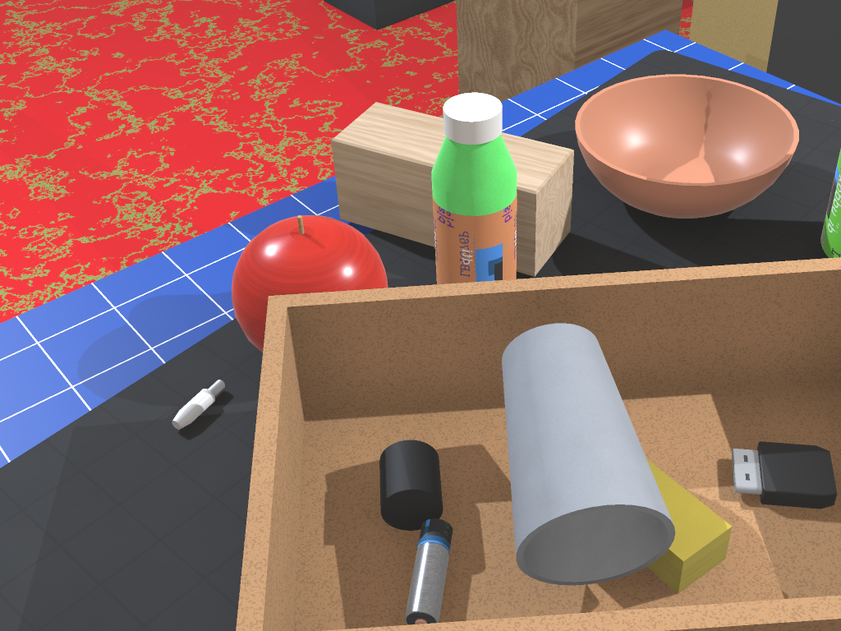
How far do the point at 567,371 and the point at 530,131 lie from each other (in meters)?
0.347

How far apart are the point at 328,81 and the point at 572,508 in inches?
91.12

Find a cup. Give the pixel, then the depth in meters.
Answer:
(576, 464), 0.437 meters

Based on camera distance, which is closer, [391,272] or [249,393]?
[249,393]

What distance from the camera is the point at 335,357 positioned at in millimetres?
545

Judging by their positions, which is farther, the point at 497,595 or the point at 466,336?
the point at 466,336

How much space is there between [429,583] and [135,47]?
8.530ft

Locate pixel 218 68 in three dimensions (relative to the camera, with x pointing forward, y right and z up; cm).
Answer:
(271.4, -49.8, 60.8)

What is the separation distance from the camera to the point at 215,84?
2.651 m

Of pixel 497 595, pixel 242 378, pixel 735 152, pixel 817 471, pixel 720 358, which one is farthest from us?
pixel 735 152

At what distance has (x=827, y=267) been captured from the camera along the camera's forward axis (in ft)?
1.727

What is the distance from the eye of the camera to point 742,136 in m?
0.724

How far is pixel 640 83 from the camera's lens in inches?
28.96

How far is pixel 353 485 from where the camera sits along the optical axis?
1.740 ft

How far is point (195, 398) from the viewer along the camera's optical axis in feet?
1.883

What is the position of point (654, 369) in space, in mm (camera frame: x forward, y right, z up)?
(560, 119, -27)

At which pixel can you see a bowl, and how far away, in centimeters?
(685, 143), 74.2 centimeters

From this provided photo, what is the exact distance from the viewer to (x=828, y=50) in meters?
0.982

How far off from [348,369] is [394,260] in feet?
0.451
